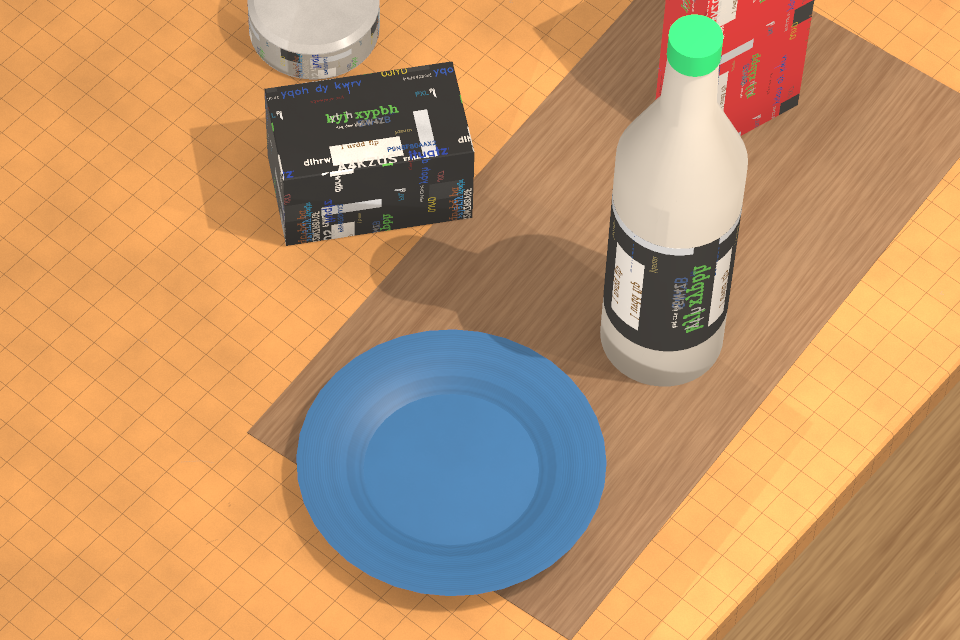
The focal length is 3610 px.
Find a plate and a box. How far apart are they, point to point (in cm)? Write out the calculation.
Plate: at (451, 462), depth ≈ 216.7 cm
Box: at (369, 153), depth ≈ 220.7 cm
Gap in the image plane ≈ 19.4 cm
Depth gap = 220.7 − 216.7 = 4.0 cm
Distance = √(gap in the image plane² + depth gap²) = √(19.4² + 4.0²) = 19.8 cm
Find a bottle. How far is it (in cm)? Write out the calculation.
Location: (674, 220)
Edge pixels: (612, 193), (741, 207)
Size in pixels = √((741 − 612)² + (207 − 193)²) = 130 px
Physical size ≈ 7.5 cm
Depth = focal length × physical size ÷ size in pixels = 3610 × 7.5 ÷ 130 = 208.3 cm
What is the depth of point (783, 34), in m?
2.241
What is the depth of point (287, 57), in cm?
230.8
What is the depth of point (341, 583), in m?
2.126
